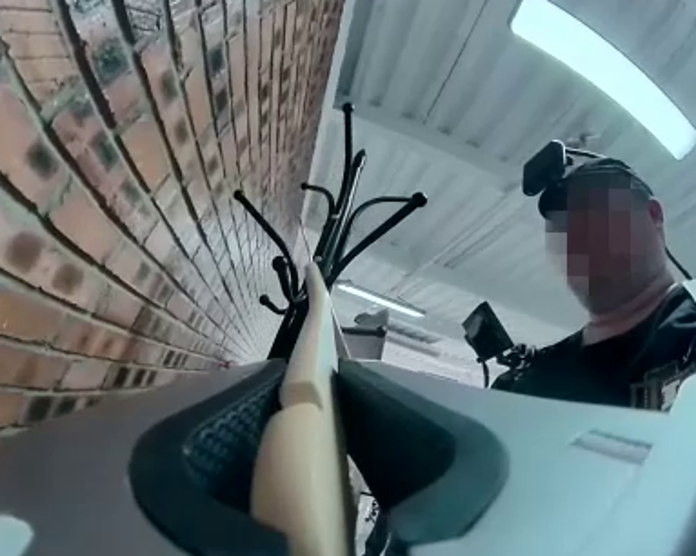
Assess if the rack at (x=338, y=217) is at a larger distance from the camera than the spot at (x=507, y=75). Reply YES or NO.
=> NO
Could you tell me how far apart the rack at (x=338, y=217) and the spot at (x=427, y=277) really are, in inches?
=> I'd say 106.2 in.
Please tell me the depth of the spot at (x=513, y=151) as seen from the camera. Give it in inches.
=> The depth is 61.8 in.
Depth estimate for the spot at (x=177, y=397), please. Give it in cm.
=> That's 7.2 cm.
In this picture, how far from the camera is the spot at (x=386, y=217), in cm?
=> I'd estimate 253.3 cm.
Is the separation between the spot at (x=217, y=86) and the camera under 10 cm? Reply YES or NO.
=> NO
